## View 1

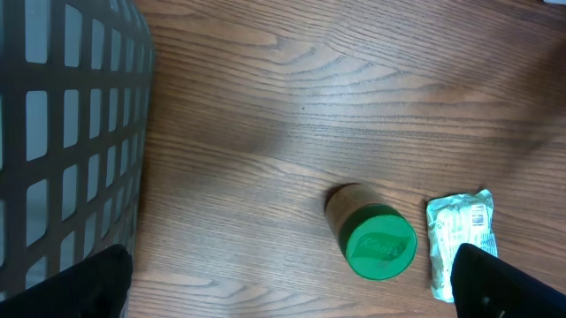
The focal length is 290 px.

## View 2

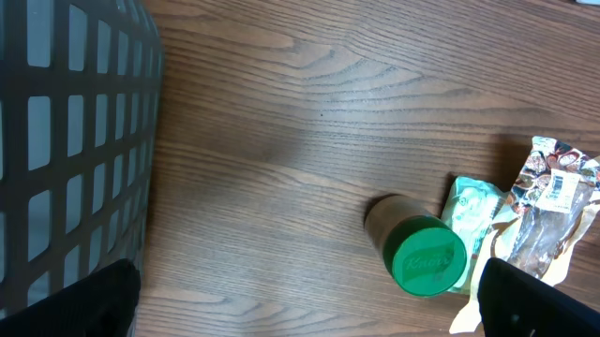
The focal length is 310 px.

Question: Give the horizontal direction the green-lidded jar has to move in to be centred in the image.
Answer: left

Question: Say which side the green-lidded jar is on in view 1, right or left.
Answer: right

